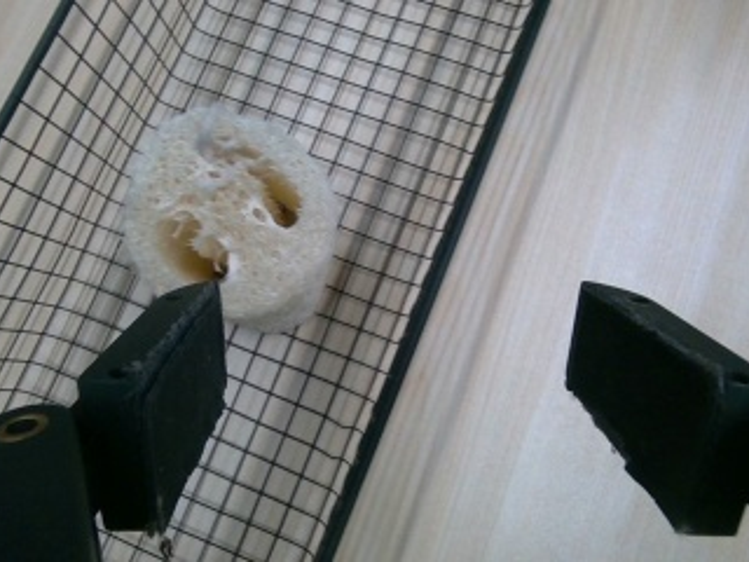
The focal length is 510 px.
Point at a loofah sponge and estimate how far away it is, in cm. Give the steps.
Pixel: (230, 200)
Edges: (132, 185), (331, 248)
Size in pixels = √((331 − 132)² + (248 − 185)²) = 209 px
Actual size ≈ 6.0 cm
Distance from the camera = focal length × actual size ÷ size in pixels = 510 × 6.0 ÷ 209 = 14.6 cm
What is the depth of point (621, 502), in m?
0.20
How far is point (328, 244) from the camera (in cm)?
15.4
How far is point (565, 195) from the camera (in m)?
0.23
